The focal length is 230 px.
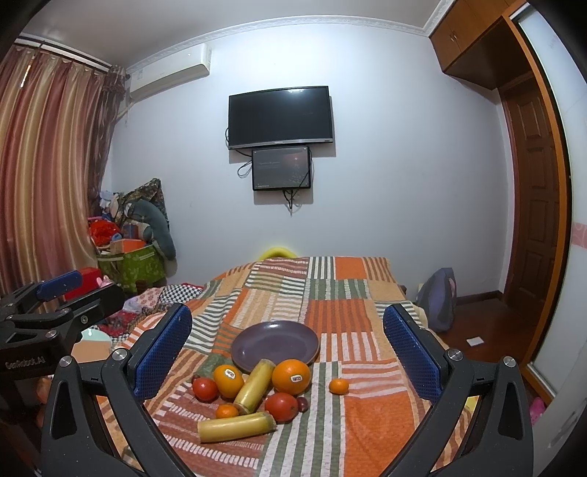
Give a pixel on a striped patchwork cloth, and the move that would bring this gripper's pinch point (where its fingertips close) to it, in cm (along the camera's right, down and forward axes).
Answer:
[330, 315], offset (12.0, 16.2, 46.6)

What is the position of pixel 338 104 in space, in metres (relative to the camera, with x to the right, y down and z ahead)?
(0.368, -0.988, 1.360)

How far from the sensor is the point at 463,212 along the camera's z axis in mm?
1379

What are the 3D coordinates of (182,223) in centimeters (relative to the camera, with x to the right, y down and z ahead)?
(-83.3, -16.2, 167.0)

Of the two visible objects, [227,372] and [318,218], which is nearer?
[227,372]

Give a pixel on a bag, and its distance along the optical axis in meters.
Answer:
(436, 301), 1.246 meters

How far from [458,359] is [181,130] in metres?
1.979

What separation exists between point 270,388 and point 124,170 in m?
2.200

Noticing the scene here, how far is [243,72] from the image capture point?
4.533 ft

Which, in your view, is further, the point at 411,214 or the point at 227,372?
the point at 411,214

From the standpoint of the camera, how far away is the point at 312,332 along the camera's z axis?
0.491 metres

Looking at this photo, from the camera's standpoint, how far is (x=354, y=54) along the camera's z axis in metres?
1.244

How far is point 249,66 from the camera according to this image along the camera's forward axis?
1365 millimetres

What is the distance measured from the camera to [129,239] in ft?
4.481

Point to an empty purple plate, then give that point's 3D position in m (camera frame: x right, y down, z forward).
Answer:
(274, 344), at (-0.027, 0.229, 0.478)

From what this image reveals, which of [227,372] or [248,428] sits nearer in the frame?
[248,428]

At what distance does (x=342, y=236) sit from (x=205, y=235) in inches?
40.15

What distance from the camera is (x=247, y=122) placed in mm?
1391

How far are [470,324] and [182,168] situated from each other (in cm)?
252.3

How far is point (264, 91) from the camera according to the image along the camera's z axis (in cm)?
133.1
